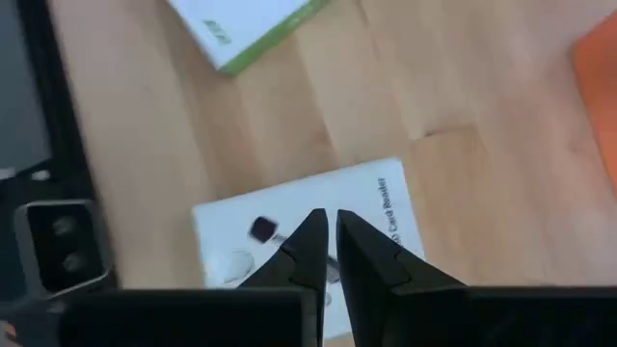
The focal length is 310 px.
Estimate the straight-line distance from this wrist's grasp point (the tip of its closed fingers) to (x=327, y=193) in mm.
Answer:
63

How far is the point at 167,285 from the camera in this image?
18.0 cm

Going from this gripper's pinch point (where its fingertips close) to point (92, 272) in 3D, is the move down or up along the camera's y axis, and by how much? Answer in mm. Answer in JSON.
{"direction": "down", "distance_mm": 31}

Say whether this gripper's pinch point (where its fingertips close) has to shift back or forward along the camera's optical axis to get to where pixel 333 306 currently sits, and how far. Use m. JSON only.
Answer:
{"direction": "forward", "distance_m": 0.057}

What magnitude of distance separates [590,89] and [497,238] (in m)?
0.108

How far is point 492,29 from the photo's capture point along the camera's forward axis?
199mm

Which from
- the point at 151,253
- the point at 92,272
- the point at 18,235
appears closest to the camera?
the point at 18,235

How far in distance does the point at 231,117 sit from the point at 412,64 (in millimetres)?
117

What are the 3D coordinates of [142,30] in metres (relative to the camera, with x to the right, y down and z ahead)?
(-0.103, -0.090, 0.195)

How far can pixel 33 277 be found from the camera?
130 mm

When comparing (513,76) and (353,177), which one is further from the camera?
(513,76)

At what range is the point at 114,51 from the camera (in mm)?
193

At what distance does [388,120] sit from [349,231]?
0.122 metres

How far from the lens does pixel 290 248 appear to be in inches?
2.95

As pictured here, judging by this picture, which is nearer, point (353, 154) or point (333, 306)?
point (333, 306)

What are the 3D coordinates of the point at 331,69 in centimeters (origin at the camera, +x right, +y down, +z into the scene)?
(1.6, -6.5, 19.5)

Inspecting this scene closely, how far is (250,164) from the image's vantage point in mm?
188

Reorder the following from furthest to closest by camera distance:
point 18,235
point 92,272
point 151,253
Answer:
point 151,253 > point 92,272 > point 18,235

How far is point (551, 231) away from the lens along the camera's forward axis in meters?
0.187

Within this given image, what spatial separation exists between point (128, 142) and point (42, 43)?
0.261 ft

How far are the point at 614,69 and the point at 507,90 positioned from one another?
51mm

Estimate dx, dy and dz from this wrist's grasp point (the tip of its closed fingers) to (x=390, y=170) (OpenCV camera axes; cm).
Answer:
(3.7, -2.1, 6.6)

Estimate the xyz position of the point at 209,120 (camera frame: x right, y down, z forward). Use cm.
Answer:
(-5.9, -3.3, 19.0)

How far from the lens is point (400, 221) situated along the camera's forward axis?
0.171 metres

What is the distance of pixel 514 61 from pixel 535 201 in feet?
0.294

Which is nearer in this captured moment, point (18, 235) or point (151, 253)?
point (18, 235)

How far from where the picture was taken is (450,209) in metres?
0.188
